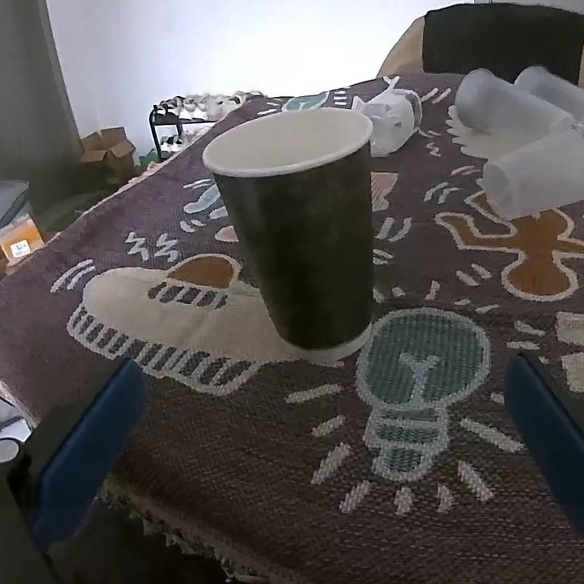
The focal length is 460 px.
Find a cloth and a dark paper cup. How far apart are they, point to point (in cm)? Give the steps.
Cloth: at (295, 471), depth: about 20.4 cm
Dark paper cup: at (291, 174), depth: about 19.3 cm
Offset in the image plane: about 14.5 cm
Depth offset = 20.4 - 19.3 = 1.1 cm
Distance = sqrt(offset in the image plane^2 + depth offset^2) = sqrt(14.5^2 + 1.1^2) = 14.5 cm
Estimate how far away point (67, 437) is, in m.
0.073
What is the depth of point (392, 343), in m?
0.275
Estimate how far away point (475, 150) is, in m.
0.535
